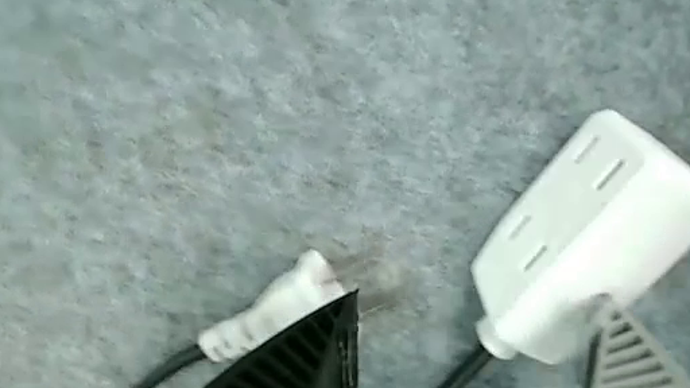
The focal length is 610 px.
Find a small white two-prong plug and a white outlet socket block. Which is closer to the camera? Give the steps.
Small white two-prong plug: pixel (278, 306), depth ≈ 14.7 cm
White outlet socket block: pixel (600, 237), depth ≈ 11.5 cm
Depths: 11.5 < 14.7
Closer to the camera: white outlet socket block
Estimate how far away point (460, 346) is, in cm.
15.8
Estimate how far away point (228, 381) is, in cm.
9.9
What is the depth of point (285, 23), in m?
0.128
